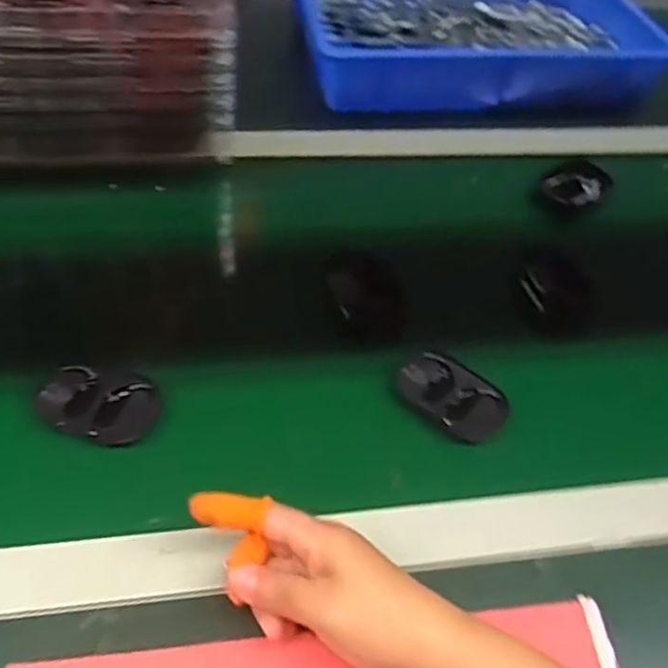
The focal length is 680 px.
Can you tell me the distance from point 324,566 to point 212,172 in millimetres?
495

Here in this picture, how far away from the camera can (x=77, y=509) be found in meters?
0.631

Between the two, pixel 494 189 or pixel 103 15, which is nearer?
pixel 103 15

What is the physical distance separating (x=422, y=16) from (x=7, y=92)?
0.543 m

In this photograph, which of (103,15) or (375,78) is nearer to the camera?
(103,15)

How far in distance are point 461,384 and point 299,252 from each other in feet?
0.998

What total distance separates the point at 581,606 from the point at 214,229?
1.747ft

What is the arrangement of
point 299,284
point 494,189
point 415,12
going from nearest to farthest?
point 494,189 < point 299,284 < point 415,12

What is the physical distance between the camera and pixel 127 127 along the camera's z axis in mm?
664

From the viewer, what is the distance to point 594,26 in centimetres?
89.7

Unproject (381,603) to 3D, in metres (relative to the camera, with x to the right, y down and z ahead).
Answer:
(0.024, 0.139, 0.355)

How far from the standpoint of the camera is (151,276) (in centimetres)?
79.0

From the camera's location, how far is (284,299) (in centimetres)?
80.0

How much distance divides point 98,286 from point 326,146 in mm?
308

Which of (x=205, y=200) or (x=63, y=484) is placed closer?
(x=63, y=484)

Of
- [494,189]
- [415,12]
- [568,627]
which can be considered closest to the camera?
[568,627]

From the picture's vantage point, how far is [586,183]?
2.389ft

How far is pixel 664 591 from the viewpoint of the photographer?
0.453 meters

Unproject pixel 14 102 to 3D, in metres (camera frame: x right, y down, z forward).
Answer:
(-0.283, -0.205, 0.593)

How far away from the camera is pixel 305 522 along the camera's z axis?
380 mm

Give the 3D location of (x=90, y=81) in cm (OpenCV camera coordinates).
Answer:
(-22.0, -22.9, 60.7)

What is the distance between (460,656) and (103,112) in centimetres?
54.8

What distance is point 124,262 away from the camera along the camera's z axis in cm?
78.0
